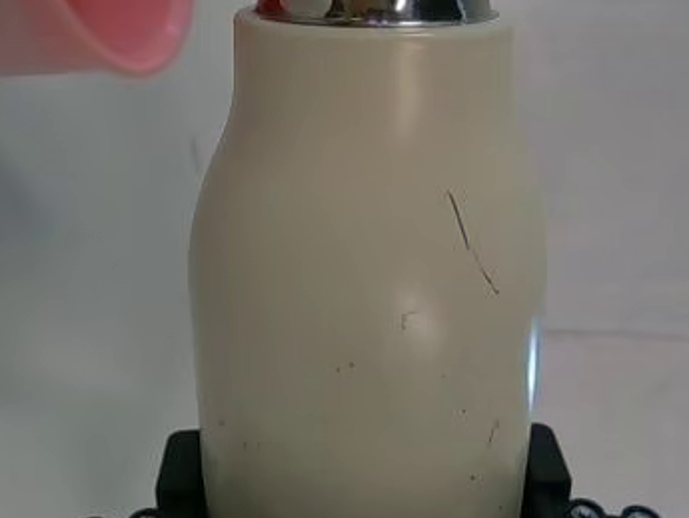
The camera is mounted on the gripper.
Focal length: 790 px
- For my depth test, please say which of the surface at x=302, y=195 and the surface at x=0, y=497 is the farther object.
[1] the surface at x=0, y=497 [2] the surface at x=302, y=195
- 1
- What's the depth of the surface at x=522, y=371 in this frame?
[1] 14.7 cm [2] 8.6 cm
- 1
- Which one is more distant from the lens: the surface at x=26, y=429 or the surface at x=622, y=327?
[1] the surface at x=26, y=429 [2] the surface at x=622, y=327
- 2
- camera to the surface at x=258, y=205 distance pls
[1] 9.0 cm [2] 4.3 cm [3] 13.0 cm [4] 6.2 cm
- 3
- How far is the surface at x=302, y=195 from the surface at x=26, y=429?
[1] 37.6 cm [2] 9.8 cm [3] 24.0 cm [4] 15.3 cm
- 4
